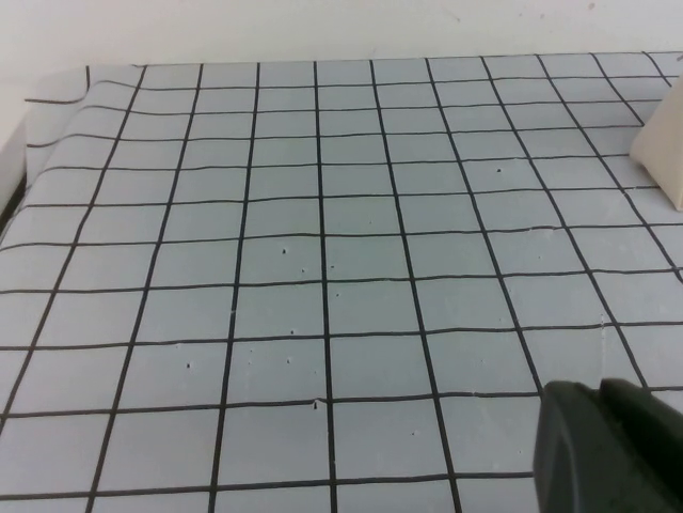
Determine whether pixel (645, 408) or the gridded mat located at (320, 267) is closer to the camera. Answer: pixel (645, 408)
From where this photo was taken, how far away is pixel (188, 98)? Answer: 51.8 cm
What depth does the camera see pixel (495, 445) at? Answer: 28.0 cm
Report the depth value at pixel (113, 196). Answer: 42.0 cm
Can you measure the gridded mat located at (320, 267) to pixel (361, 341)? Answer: 6.0 cm
